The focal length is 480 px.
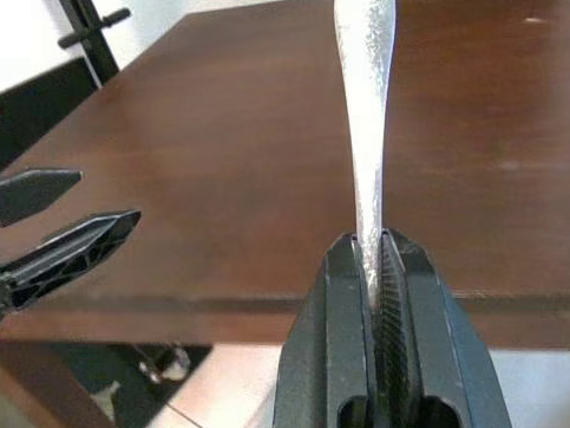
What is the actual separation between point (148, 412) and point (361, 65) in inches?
41.36

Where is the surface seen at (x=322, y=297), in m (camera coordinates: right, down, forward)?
(0.007, 0.015, 0.085)

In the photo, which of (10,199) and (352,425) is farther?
(10,199)

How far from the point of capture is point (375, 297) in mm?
96

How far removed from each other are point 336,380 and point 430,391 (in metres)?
0.013

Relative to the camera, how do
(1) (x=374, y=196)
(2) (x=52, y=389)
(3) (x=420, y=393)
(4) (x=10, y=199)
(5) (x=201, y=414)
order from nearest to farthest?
(3) (x=420, y=393), (1) (x=374, y=196), (4) (x=10, y=199), (2) (x=52, y=389), (5) (x=201, y=414)

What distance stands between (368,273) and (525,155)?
26.1 cm

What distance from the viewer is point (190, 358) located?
42.98 inches

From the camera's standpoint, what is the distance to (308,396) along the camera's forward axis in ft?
0.225

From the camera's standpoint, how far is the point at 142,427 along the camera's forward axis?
997 mm

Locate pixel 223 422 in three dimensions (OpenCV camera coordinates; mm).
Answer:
(-120, 411, 973)

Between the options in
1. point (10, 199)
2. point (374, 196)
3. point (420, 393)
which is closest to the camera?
point (420, 393)

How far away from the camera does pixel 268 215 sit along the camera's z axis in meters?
0.333

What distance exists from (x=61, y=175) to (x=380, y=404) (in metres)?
0.267

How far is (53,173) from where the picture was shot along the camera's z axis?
28.8 centimetres

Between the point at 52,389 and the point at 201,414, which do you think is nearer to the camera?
the point at 52,389

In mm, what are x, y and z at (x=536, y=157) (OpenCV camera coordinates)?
(168, -37, 306)

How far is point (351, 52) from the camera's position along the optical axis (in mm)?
109

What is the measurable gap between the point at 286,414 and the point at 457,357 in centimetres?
2.6

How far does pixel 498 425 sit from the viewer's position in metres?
0.063

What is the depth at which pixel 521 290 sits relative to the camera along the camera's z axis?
23.0cm

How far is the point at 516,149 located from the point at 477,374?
289mm
